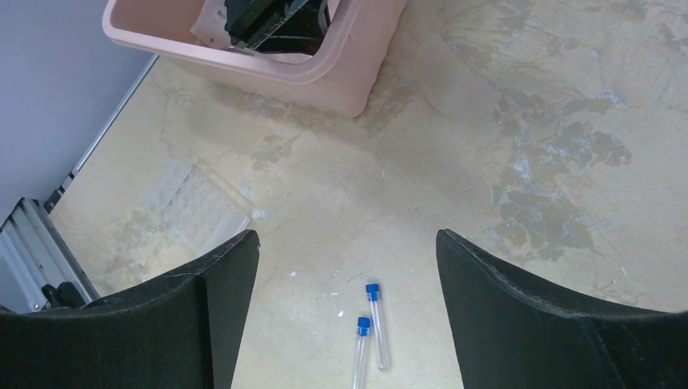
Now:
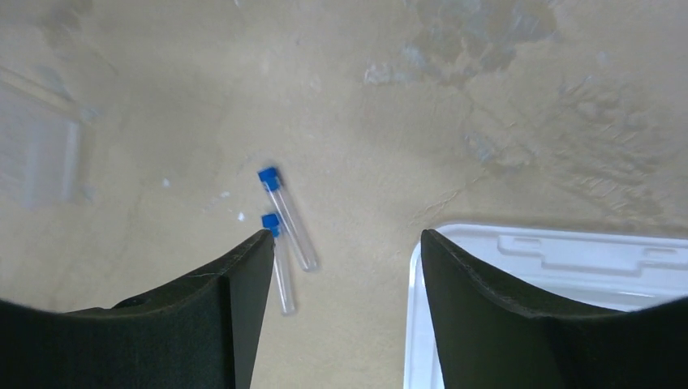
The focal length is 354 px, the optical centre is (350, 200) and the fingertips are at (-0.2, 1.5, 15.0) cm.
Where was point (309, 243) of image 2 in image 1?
[388, 348]
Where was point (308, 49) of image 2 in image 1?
[423, 214]
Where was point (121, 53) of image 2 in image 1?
[296, 184]
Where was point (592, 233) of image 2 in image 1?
out of view
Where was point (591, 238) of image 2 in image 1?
out of view
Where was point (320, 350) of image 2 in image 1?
out of view
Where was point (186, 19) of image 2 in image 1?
[346, 176]
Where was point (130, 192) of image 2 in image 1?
[264, 273]
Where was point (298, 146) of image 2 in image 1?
[398, 274]
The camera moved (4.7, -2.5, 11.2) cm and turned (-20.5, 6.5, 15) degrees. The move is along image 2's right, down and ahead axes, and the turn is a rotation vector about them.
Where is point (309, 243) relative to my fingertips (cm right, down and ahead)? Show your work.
In image 1: (388, 348)
Lens distortion: small
With the camera's turn undone = (388, 348) rotated by (20.5, -6.5, -15) degrees = (365, 206)
Shift in x = 365 - 309 = 56 px
Pixels from centre = 365 - 350 = 15 px
Depth = (focal length × move right - pixels from centre × move ahead) / shift = (354 × 4.7 - 15 × 11.2) / 56 = (1663.8 - 168) / 56 = 1495.8 / 56 = 26.7 cm
Right of the camera = (x - centre x) × depth / focal length = (309 - 350) × 26.7 / 354 = -3.1 cm
Down from the camera = (y - centre y) × depth / focal length = (243 - 200) × 26.7 / 354 = 3.2 cm
Offset = (right, down, depth) - fingertips = (-3.1, 3.2, 26.7) - (-0.2, 1.5, 15.0) = (-2.9, 1.7, 11.7) cm
Between the fingers? no
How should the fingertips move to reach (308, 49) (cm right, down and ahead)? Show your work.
In image 1: (423, 214)
Lens distortion: small
With the camera's turn undone = (423, 214) rotated by (20.5, -6.5, -15) degrees = (369, 70)
Shift in x = 369 - 308 = 61 px
Pixels from centre = 369 - 350 = 19 px
Depth = (focal length × move right - pixels from centre × move ahead) / shift = (354 × 4.7 - 19 × 11.2) / 61 = (1663.8 - 212.8) / 61 = 1451 / 61 = 23.8 cm
Right of the camera = (x - centre x) × depth / focal length = (308 - 350) × 23.8 / 354 = -2.8 cm
Down from the camera = (y - centre y) × depth / focal length = (49 - 200) × 23.8 / 354 = -10.2 cm
Offset = (right, down, depth) - fingertips = (-2.8, -10.2, 23.8) - (-0.2, 1.5, 15.0) = (-2.6, -11.7, 8.8) cm
Between the fingers? no
